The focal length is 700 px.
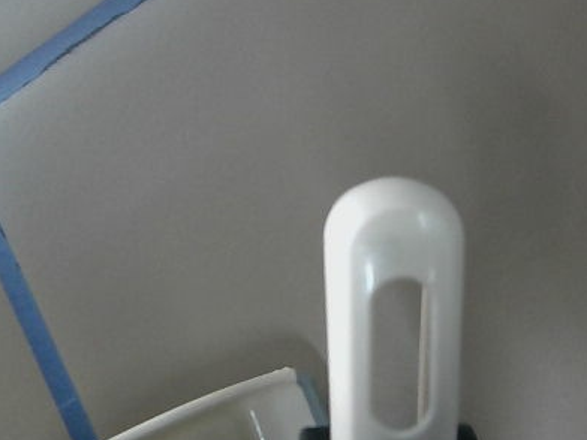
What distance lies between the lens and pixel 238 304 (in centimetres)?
24.1

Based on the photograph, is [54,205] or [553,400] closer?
[553,400]

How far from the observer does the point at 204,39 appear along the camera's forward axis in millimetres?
248

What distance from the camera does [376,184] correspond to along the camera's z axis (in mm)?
141

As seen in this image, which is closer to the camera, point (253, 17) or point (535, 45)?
point (535, 45)

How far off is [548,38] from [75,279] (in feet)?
0.605

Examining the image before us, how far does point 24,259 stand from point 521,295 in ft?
0.595

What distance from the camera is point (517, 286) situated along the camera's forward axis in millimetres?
212

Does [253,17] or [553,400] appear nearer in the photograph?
[553,400]

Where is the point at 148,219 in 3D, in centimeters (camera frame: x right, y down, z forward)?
(-5.2, 0.0, 25.3)

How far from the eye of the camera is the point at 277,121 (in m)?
0.238

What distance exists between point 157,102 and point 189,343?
8.7 centimetres

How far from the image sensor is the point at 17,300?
26.9 centimetres

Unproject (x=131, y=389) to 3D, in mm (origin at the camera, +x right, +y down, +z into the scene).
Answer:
(-58, 61, 253)

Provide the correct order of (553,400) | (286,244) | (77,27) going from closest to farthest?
(553,400) < (286,244) < (77,27)

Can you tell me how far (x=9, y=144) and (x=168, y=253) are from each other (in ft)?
0.259

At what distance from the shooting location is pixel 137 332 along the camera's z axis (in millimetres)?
253

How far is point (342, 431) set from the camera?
0.447ft

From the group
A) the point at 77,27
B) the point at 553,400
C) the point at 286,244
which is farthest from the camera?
the point at 77,27

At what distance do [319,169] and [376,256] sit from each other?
0.104 meters

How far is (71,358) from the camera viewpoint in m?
0.261

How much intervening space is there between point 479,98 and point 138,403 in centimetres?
15.9

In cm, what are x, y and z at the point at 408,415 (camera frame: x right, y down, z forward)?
(3.4, 5.8, 20.5)
